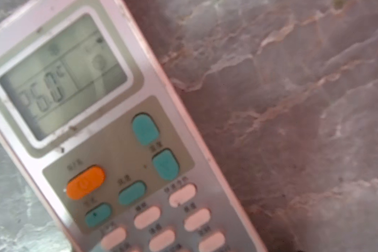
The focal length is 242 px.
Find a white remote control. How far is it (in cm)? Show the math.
Pixel: (113, 154)
Edges: (61, 227), (205, 142)
Apparent size = √((205 - 61)² + (227 - 142)²) = 167 px
Physical size ≈ 5.6 cm
Distance from the camera = focal length × physical size / apparent size = 242 × 5.6 / 167 = 8.1 cm
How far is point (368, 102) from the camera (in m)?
0.09
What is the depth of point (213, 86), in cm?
8.7
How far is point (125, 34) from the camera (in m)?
0.07
